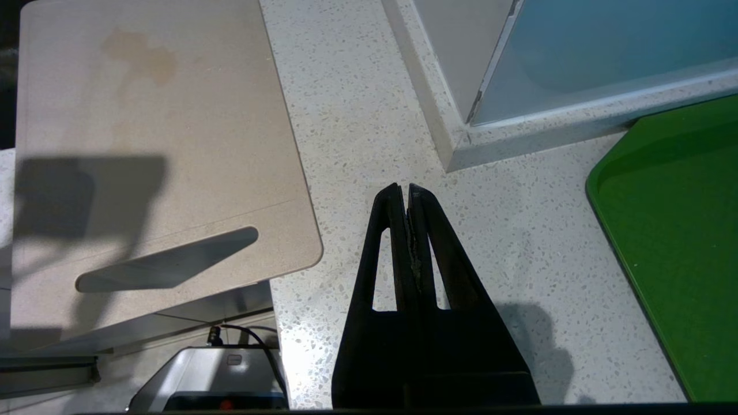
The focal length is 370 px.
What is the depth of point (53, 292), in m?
0.31
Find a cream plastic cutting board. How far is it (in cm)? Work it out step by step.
Position in the image: (157, 163)
Endpoints: (16, 169), (301, 169)
Span in pixels = 301 - 16 = 285 px
Physical span ≈ 26.9 cm
Distance from the camera = focal length × physical span / span in pixels = 370 × 26.9 / 285 = 34.9 cm
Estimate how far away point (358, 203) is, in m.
0.33
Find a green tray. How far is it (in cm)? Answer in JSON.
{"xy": [662, 182], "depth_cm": 32.6}
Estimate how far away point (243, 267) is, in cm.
31.0
